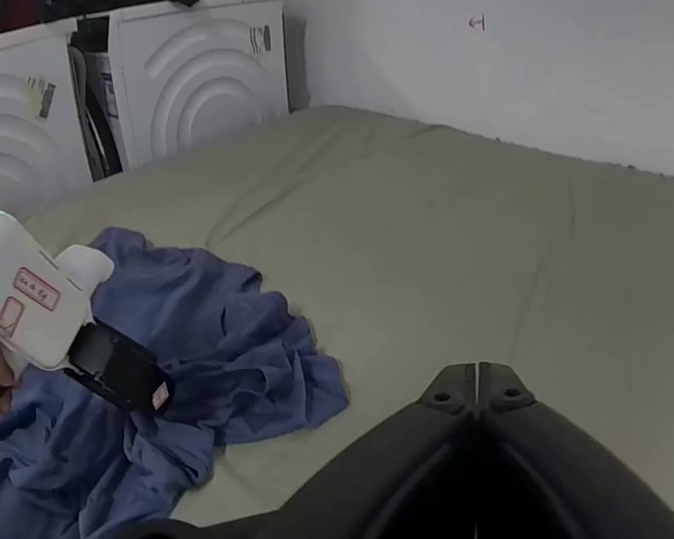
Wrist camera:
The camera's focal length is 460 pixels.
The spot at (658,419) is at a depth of 33.7 centimeters.
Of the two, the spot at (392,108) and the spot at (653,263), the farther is the spot at (392,108).
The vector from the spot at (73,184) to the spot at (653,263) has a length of 116.6 centimeters.
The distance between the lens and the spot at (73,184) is 100.1 centimeters.
